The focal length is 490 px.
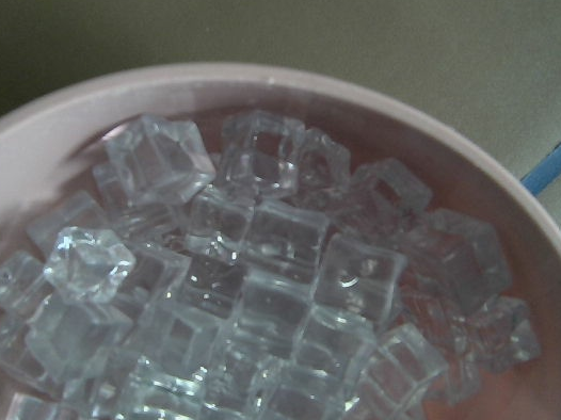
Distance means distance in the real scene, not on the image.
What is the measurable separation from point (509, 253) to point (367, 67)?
0.096 m

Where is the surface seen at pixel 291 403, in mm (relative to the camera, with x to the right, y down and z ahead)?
(4, 65, 167)

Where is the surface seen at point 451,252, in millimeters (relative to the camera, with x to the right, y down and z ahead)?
(51, 13, 149)

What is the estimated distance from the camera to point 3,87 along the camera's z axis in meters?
0.200

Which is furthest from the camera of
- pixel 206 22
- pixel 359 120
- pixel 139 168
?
pixel 206 22

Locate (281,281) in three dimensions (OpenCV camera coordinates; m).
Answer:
(0.000, 0.023, 0.159)

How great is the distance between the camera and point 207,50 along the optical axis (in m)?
0.198

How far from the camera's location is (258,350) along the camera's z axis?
163 mm

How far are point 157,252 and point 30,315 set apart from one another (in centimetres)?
4.7

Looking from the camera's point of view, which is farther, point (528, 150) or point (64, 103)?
point (528, 150)

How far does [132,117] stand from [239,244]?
0.167 ft

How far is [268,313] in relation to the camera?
161mm

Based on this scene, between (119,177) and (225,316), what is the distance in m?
0.056

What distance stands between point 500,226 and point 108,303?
0.402ft

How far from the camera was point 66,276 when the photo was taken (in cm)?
15.4

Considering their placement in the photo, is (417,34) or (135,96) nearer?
(135,96)

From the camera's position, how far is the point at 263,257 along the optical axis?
159 mm

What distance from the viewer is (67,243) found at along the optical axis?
0.500 ft

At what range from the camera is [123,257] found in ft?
0.514

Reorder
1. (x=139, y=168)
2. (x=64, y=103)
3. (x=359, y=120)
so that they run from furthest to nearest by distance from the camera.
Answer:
(x=139, y=168) → (x=359, y=120) → (x=64, y=103)

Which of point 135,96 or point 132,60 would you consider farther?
point 132,60

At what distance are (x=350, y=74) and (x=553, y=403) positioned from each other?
0.135 metres

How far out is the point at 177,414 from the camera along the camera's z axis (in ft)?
0.535
